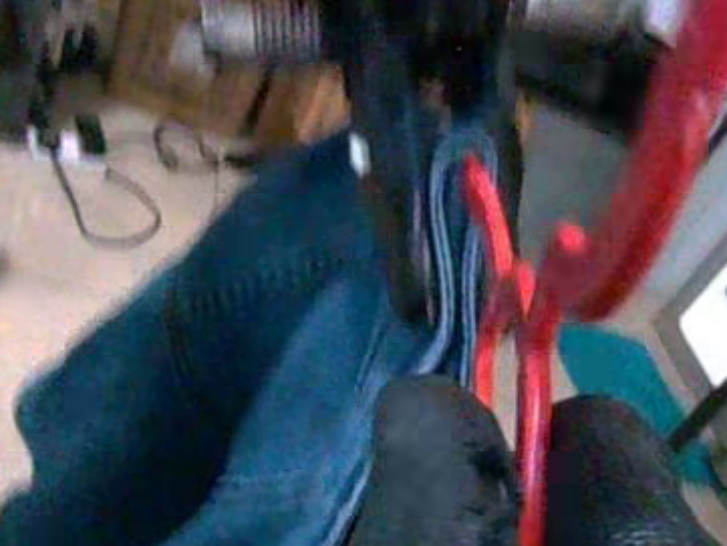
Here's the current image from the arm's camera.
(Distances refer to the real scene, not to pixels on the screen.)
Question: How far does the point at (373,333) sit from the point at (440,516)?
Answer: 14 cm.

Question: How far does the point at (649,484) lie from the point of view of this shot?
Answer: 7 cm.

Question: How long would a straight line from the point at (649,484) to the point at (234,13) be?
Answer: 17 cm.

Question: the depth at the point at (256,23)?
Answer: 21 cm.

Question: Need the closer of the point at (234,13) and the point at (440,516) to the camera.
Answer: The point at (440,516).

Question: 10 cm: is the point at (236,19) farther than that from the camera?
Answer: Yes.

